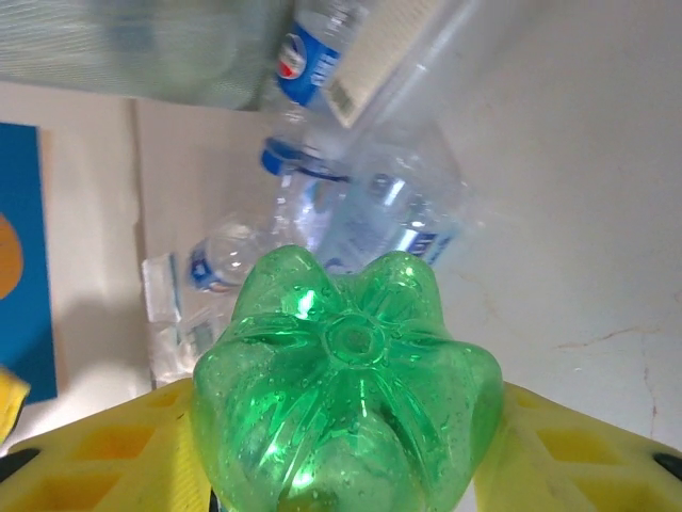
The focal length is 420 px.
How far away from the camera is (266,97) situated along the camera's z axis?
0.295m

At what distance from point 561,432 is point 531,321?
15.7 cm

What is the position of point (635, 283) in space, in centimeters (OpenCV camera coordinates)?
(12.9, 1.2, 18.0)

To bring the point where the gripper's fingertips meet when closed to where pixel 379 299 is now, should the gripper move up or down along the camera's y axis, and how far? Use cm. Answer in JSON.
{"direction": "up", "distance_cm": 2.5}

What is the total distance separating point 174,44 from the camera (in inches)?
10.15

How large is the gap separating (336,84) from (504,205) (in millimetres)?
113

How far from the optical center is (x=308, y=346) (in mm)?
80

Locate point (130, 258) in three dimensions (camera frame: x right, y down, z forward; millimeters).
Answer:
(-356, 5, 711)

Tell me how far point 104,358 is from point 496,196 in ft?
2.232

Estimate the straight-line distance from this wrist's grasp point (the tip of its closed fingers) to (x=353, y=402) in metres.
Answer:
0.022

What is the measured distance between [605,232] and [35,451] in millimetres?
213

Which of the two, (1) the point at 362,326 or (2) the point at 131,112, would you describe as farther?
(2) the point at 131,112

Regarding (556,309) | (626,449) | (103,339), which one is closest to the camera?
(626,449)

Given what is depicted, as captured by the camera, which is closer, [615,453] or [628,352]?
[615,453]

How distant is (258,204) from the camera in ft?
1.339

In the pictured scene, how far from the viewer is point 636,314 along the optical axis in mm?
181

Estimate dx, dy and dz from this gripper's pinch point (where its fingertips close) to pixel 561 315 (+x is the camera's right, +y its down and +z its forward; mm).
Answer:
(108, -5, 111)

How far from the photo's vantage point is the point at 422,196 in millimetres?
214

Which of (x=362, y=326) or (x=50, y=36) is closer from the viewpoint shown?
(x=362, y=326)

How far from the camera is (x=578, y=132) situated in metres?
0.194

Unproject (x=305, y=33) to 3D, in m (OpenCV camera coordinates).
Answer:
(-0.020, -0.134, 0.252)

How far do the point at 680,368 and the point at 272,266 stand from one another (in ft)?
0.589

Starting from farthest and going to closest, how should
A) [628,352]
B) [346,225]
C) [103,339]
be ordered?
[103,339] > [346,225] > [628,352]

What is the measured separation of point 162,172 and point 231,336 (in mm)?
588

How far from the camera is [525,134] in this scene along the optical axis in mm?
212

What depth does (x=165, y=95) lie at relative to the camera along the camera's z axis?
311mm

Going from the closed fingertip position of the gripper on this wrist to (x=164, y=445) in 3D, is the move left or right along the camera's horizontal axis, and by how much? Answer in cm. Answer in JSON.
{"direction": "left", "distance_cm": 2.9}
